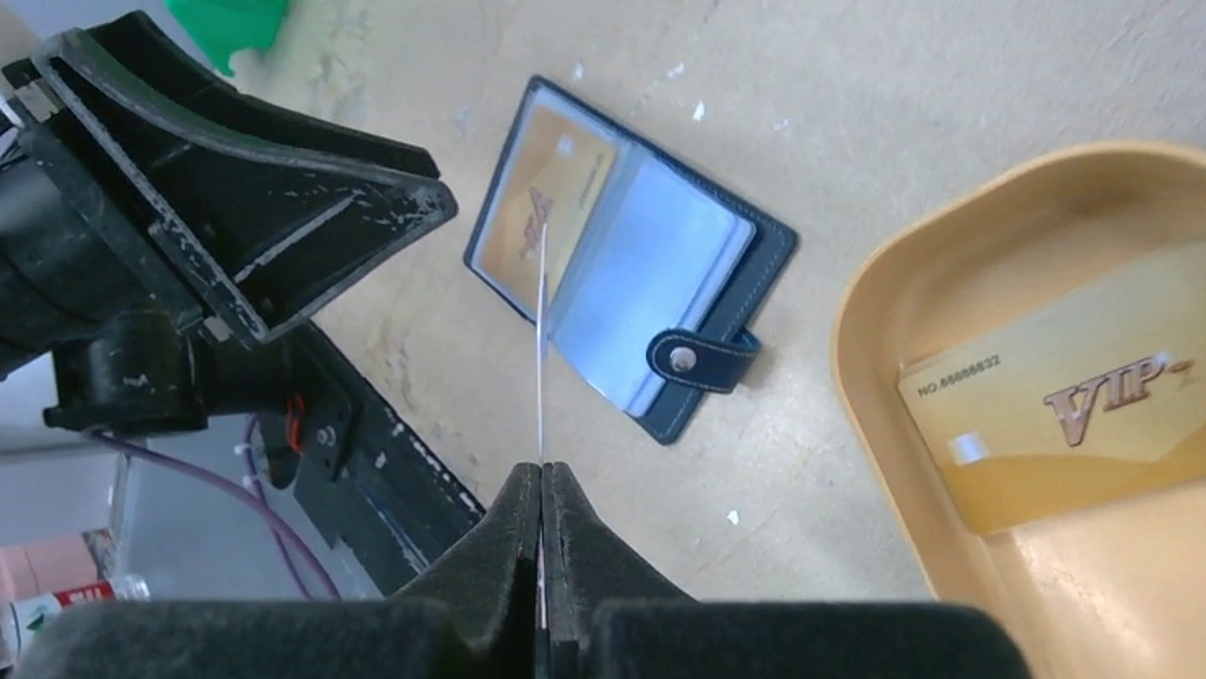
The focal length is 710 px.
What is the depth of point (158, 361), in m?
0.42
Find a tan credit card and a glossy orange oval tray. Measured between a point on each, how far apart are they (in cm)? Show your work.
Tan credit card: at (1068, 410), depth: about 19.6 cm
Glossy orange oval tray: at (1096, 580), depth: about 20.3 cm
Difference in the image plane: about 5.1 cm
Depth difference = 20.3 - 19.6 = 0.7 cm
Straight-line distance = sqrt(difference in the image plane^2 + depth difference^2) = sqrt(5.1^2 + 0.7^2) = 5.1 cm
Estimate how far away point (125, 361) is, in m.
0.41
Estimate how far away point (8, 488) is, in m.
0.85
